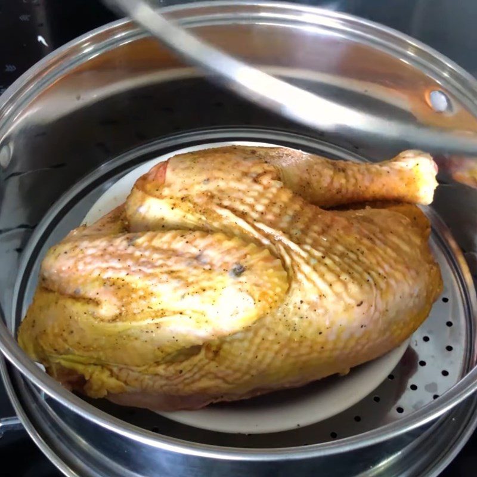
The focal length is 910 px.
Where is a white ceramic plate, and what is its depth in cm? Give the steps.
Position in the image: (279, 401)
Edge pixels: (114, 184), (317, 420)
Size in the image = sqrt((317 - 114)^2 + (420 - 184)^2) = 311 px
Physical size: about 17.5 cm
Distance = focal length * physical size / size in the image = 910 * 17.5 / 311 = 51.2 cm
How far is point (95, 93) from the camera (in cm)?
61.7
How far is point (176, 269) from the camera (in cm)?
46.0
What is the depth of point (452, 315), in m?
0.573
